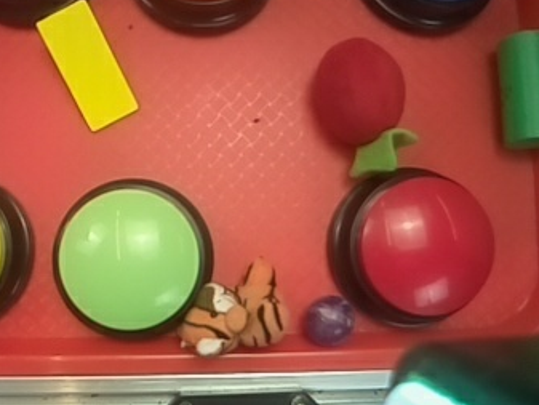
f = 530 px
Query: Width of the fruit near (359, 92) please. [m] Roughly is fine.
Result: About 0.05m.
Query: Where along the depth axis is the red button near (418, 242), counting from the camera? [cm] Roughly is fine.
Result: 26cm.
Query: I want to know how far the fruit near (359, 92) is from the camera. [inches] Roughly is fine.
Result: That's 10in.
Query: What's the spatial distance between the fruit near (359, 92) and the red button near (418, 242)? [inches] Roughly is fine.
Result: Somewhere around 3in.
